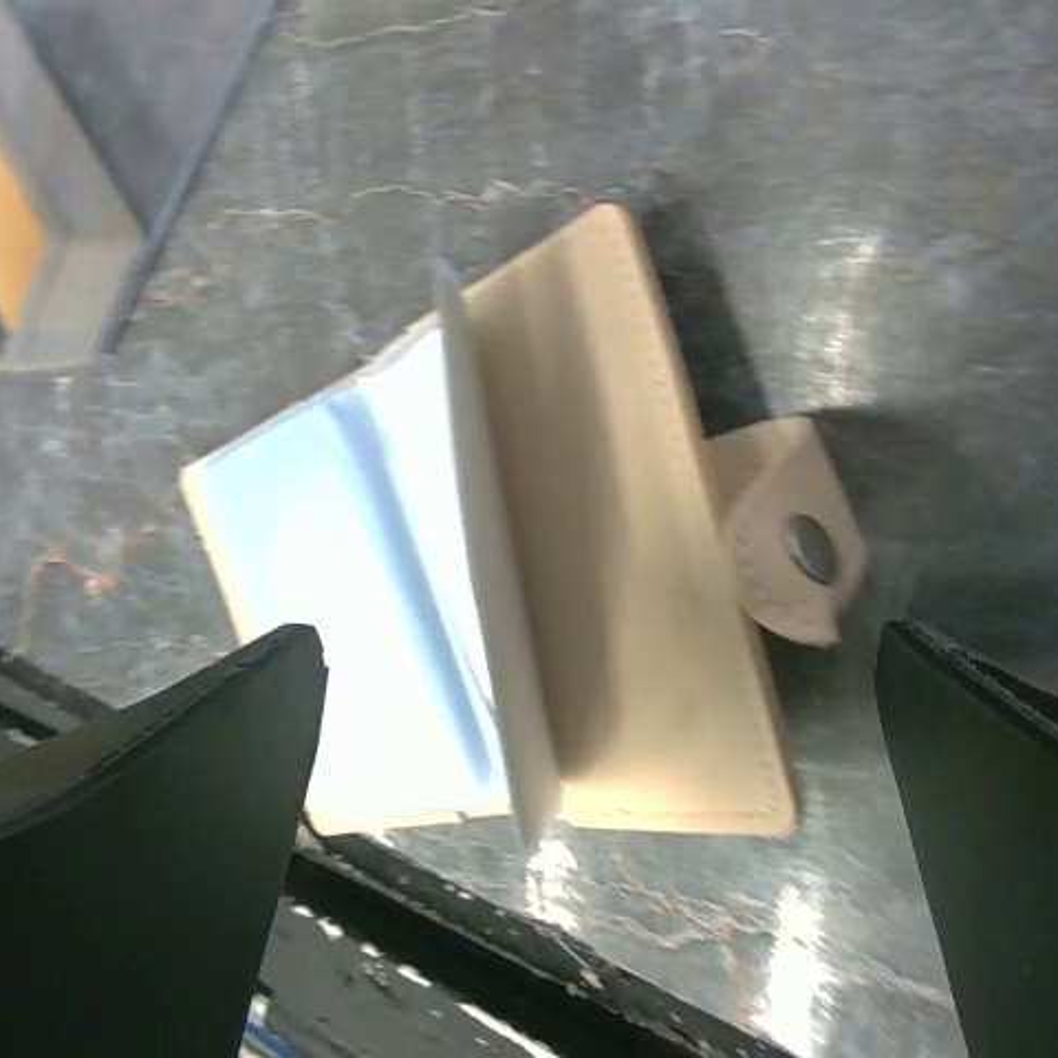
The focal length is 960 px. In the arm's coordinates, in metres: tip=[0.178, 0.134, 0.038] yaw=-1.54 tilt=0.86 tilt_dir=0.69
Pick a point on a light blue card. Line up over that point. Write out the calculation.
Light blue card: at (340, 552)
Where the gripper would land: (652, 617)
Gap right in the image ≈ -0.086 m
Gap up in the image ≈ -0.002 m
Image right, in the arm's axes = (cos(yaw), sin(yaw)) = (cos(-1.54), sin(-1.54)) = (0.031, -1.000)
Image up, in the arm's axes = (-sin(yaw), cos(yaw)) = (1.000, 0.031)
Move = gap right · image right + gap up · image up = -0.086 · (0.031, -1.000) + (-0.002) · (1.000, 0.031) = (-0.005, 0.086) m
Goal = tip + move = (0.178, 0.134) + (-0.005, 0.086) = (0.173, 0.220) m
Length of the move = √((-0.005)² + 0.086²) = 0.086 m
Already lined up (within 0.02 m)? 0.086 ≥ 0.02, so no
